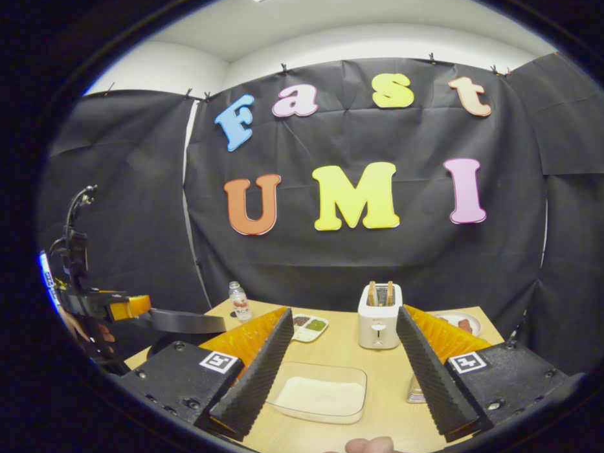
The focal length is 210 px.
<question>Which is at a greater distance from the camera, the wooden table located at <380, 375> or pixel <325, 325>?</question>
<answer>Farther: pixel <325, 325></answer>
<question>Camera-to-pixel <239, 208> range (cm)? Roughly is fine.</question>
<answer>It's 97 cm away.</answer>
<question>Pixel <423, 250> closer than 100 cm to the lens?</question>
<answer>Yes.</answer>
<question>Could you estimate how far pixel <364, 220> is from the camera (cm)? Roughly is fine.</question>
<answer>About 81 cm.</answer>
